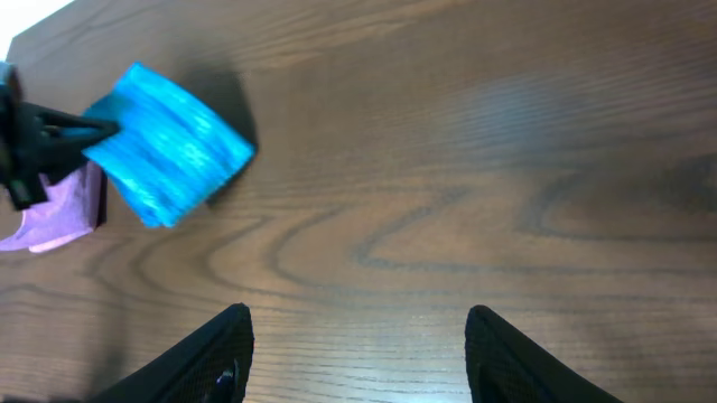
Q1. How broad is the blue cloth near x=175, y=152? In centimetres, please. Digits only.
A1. 14.6

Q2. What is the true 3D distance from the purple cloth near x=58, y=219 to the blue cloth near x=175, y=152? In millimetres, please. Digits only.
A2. 257

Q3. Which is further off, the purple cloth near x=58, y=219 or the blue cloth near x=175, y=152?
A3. purple cloth

